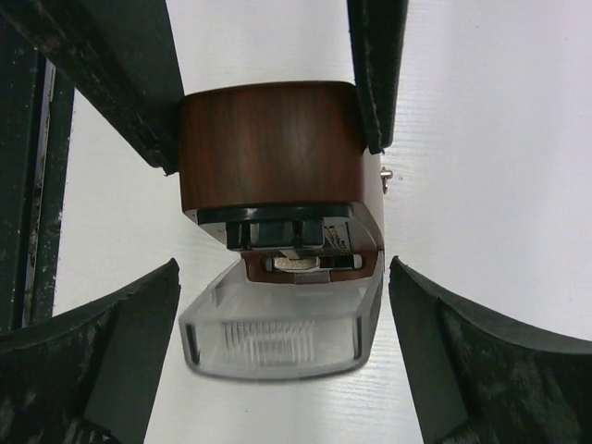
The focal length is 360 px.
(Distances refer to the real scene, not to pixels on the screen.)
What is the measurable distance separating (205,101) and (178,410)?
0.274 metres

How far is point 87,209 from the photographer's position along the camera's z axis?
285 mm

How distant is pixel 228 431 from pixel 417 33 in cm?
32.6

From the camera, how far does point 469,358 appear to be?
8.0 cm

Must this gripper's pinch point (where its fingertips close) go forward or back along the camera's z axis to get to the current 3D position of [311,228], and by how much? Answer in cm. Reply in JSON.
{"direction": "back", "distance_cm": 7.2}

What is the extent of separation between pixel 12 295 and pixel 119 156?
14.5cm

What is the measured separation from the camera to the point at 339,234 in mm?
97

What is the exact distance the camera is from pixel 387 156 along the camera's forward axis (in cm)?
26.2

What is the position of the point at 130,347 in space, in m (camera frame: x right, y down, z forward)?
(-0.049, 0.036, 0.105)

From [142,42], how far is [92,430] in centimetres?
8.8

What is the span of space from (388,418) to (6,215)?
33.7 cm

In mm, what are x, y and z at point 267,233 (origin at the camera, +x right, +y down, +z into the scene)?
(-7, 2, 78)

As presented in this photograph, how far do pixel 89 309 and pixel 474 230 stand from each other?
0.793 ft

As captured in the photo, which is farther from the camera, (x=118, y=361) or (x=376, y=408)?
(x=376, y=408)

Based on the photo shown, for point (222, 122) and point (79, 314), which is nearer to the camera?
point (222, 122)

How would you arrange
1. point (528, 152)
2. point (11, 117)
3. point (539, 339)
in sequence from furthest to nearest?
1. point (11, 117)
2. point (528, 152)
3. point (539, 339)

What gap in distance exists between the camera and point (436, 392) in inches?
3.91

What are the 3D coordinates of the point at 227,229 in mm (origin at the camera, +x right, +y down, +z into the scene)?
(-16, 1, 79)

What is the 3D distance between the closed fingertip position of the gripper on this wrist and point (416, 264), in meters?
0.143

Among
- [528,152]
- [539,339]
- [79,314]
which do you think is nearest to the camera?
[539,339]

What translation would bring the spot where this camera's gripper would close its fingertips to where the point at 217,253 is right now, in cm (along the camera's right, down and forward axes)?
(-5.5, 0.3, 12.5)

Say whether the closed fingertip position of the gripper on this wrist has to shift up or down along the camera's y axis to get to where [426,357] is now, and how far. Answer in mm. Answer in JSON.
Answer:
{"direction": "down", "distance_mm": 20}

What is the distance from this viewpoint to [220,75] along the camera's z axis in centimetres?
27.5

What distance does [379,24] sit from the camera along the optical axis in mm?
52

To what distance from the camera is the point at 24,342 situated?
0.073m

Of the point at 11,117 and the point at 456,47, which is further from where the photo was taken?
the point at 11,117

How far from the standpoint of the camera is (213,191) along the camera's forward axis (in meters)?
0.073
